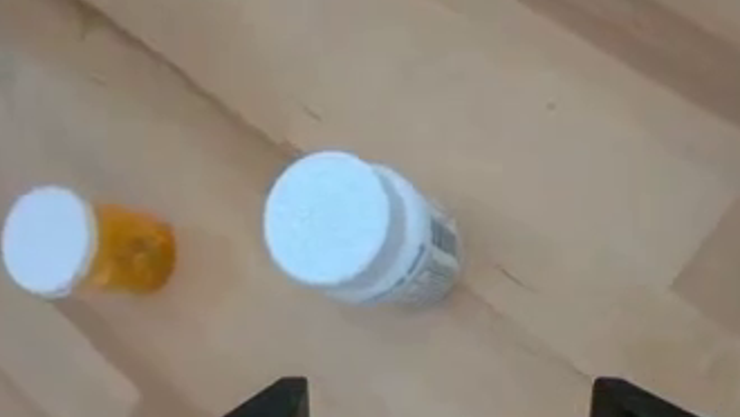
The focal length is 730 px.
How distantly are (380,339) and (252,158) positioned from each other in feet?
0.355

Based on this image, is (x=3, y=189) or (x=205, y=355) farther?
(x=3, y=189)

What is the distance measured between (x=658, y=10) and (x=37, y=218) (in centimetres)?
27.0

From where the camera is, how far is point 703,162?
0.933 ft

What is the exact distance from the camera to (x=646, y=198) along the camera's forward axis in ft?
0.949

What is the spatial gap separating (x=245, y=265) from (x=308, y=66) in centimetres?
9.9

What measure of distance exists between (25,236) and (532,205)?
0.213 meters

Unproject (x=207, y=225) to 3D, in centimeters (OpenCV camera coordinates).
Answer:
(-7.9, 0.9, 35.7)

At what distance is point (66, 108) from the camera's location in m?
0.399

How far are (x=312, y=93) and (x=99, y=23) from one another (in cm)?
13.5

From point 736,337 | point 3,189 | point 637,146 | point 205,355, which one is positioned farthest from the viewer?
point 3,189

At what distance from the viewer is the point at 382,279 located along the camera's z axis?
0.788ft

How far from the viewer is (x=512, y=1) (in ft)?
1.058

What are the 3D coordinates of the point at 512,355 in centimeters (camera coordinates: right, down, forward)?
(5.9, 6.1, 29.6)

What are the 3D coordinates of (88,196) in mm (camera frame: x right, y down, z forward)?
(-146, -6, 385)

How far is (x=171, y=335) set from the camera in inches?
13.95

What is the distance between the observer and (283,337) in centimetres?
33.4

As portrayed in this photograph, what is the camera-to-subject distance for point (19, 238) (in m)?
0.310

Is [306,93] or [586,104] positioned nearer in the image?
[586,104]

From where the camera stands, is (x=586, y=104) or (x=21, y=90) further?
(x=21, y=90)

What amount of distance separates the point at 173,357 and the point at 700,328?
0.238 meters

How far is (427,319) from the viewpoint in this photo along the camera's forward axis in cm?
31.2

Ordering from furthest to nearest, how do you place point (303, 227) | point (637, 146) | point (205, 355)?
point (205, 355), point (637, 146), point (303, 227)
